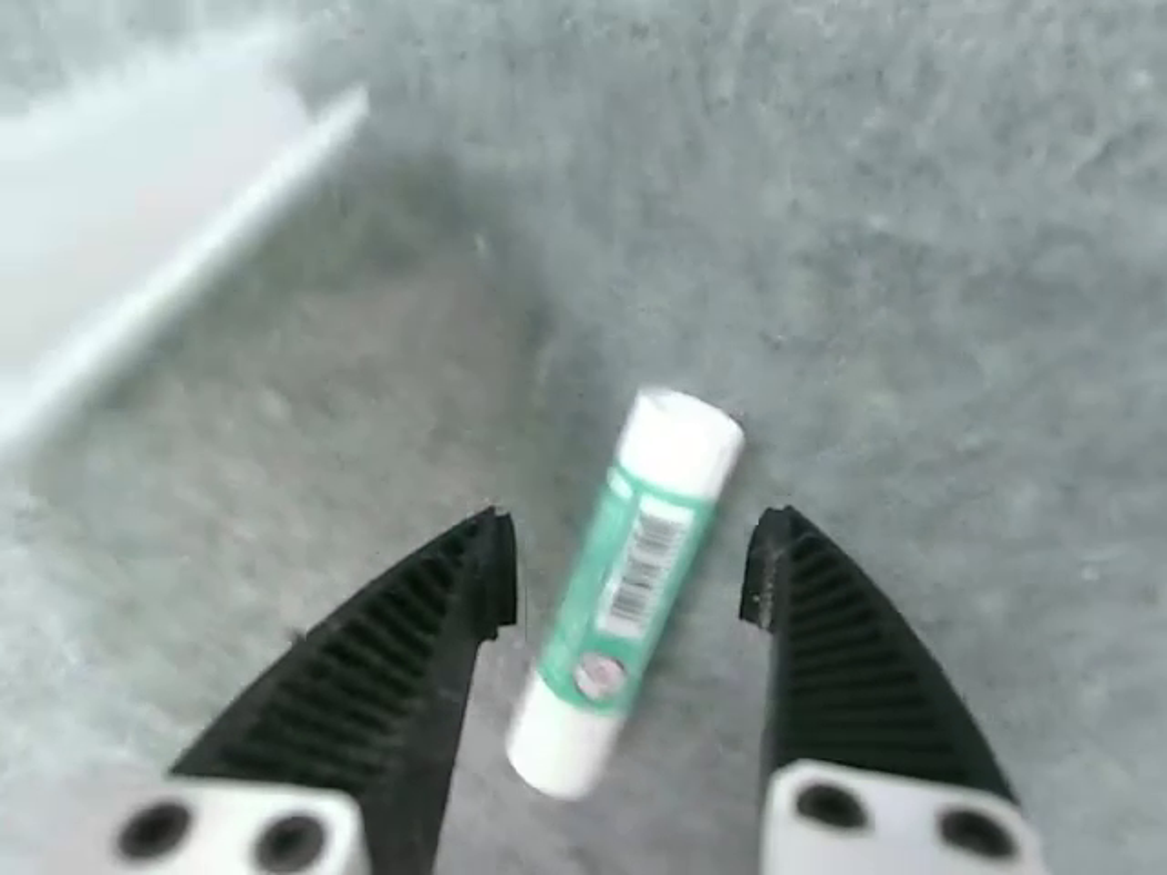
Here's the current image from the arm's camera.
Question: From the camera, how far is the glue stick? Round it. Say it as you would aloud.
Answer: six inches

